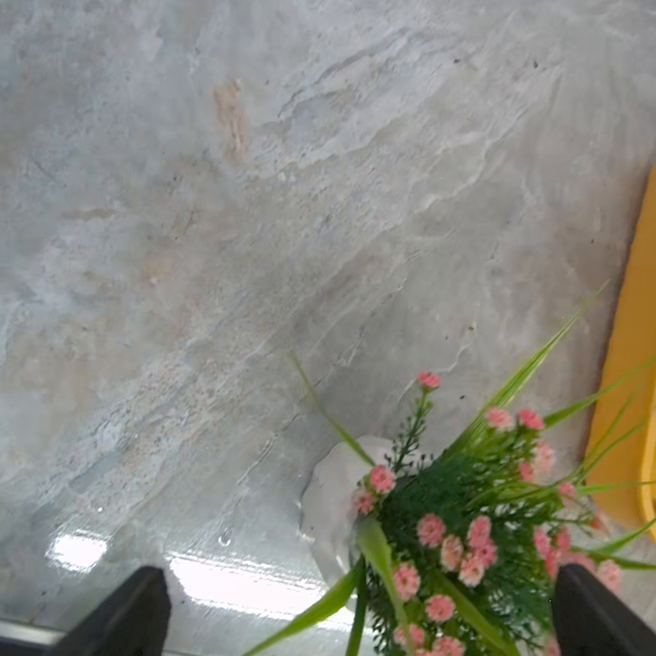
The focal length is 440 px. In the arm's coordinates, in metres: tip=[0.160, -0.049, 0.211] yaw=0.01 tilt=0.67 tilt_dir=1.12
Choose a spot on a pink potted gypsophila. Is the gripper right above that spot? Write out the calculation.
Pink potted gypsophila: at (471, 523)
Going straight down, the gripper lands at: (259, 454)
Error right in the picture ≈ 0.060 m
Error up in the picture ≈ -0.008 m
Picture right, in the arm's axes = (cos(yaw), sin(yaw)) = (cos(0.01), sin(0.01)) = (1.000, 0.010)
Picture up, in the arm's axes = (-sin(yaw), cos(yaw)) = (-0.010, 1.000)
Move = error right × picture right + error up × picture up = 0.060 × (1.000, 0.010) + (-0.008) × (-0.010, 1.000) = (0.060, -0.007) m
Goal = tip + move = (0.160, -0.049) + (0.060, -0.007) = (0.220, -0.056) m
Distance to move = √(0.060² + (-0.007)²) = 0.060 m
Lined up (within 0.02 m)? 0.060 ≥ 0.02, so no
